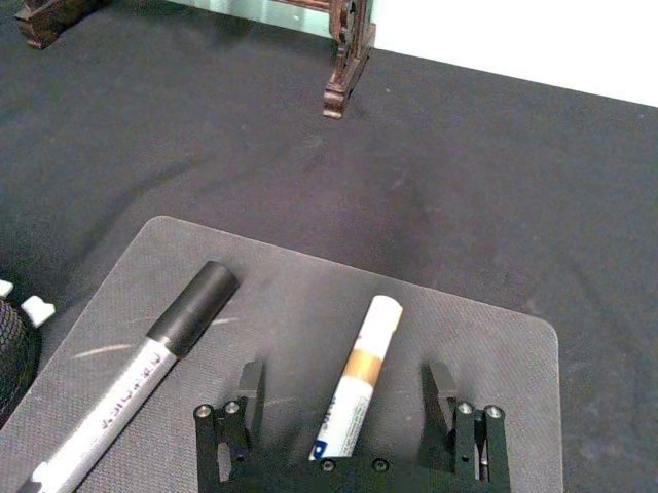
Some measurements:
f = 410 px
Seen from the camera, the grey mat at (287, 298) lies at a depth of 20.7 centimeters.
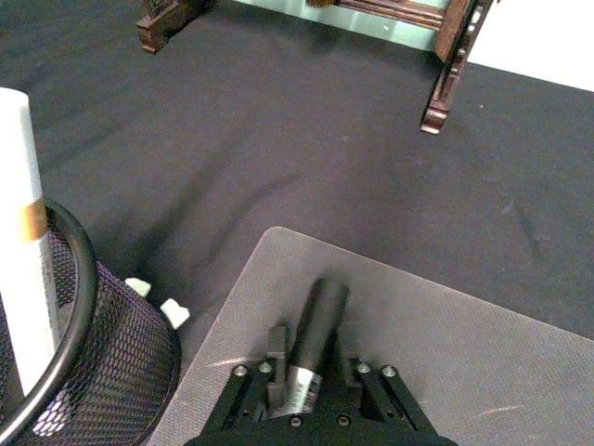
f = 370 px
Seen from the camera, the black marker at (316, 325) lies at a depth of 17.1 centimeters.
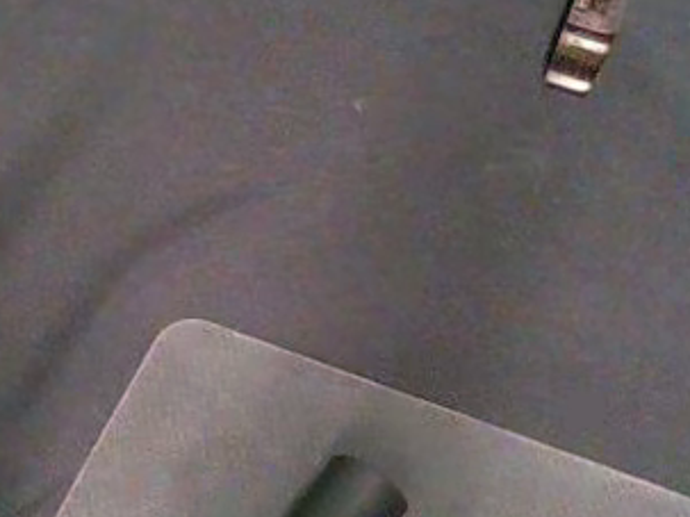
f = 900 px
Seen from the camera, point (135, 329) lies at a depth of 21.7 centimeters.
